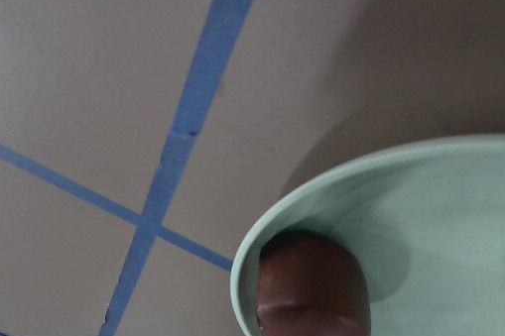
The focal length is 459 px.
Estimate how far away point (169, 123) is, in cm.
16.4
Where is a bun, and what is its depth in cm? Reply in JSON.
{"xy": [313, 303], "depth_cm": 15.4}
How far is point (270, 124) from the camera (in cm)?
15.4
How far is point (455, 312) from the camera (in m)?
0.198
